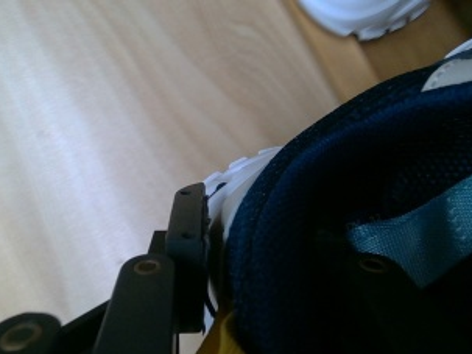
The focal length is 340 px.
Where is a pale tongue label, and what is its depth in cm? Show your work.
Location: (429, 237)
Opposite edges: (437, 196), (467, 255)
Apparent span = √((467 − 437)² + (255 − 196)²) = 66 px
Physical span ≈ 1.7 cm
Depth = focal length × physical span ÷ apparent span = 340 × 1.7 ÷ 66 = 8.8 cm
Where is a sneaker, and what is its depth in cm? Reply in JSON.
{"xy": [366, 19], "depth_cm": 16.3}
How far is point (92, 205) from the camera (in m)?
0.184
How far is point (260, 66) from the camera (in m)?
0.188
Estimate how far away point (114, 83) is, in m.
0.188
